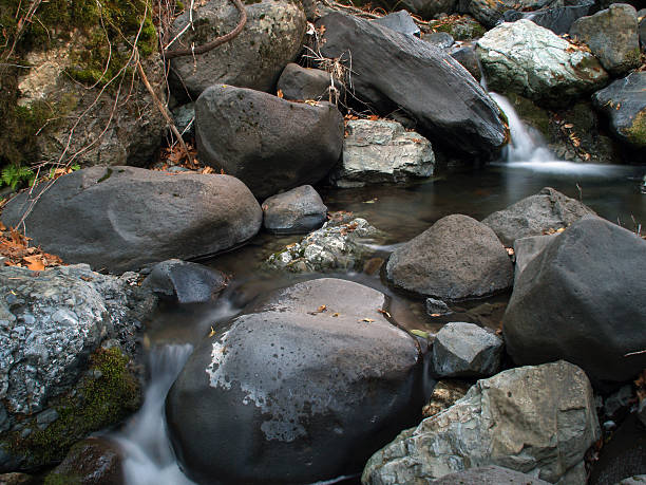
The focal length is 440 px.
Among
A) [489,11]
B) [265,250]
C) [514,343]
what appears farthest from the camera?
[489,11]

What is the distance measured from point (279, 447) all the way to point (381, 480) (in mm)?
645

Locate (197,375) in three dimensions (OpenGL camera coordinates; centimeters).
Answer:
(-83, -88, -293)

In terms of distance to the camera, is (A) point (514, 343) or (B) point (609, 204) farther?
(B) point (609, 204)

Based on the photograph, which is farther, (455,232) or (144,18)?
(144,18)

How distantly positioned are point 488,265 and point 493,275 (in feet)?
0.33

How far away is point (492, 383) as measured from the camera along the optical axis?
2.63 meters

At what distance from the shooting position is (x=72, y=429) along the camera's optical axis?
2793 millimetres

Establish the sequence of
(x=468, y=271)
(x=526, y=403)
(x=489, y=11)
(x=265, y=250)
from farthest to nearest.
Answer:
(x=489, y=11), (x=265, y=250), (x=468, y=271), (x=526, y=403)

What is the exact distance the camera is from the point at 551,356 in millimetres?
2770

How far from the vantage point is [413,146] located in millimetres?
7945

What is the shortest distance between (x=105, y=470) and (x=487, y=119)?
8012 millimetres

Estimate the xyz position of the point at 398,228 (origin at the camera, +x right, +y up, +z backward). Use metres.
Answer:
(0.97, 0.18, -5.70)

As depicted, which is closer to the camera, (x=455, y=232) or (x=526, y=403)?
(x=526, y=403)

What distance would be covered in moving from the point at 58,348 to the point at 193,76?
5.26m

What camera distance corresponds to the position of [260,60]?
7.23m

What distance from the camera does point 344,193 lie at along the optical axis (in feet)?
23.8

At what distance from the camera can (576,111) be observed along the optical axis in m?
9.44

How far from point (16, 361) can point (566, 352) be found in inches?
132

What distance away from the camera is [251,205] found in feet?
17.9

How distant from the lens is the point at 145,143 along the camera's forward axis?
648 cm

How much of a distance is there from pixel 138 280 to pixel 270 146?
2.63m

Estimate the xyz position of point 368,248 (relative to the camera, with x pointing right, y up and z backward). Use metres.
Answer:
(0.53, -0.07, -5.08)
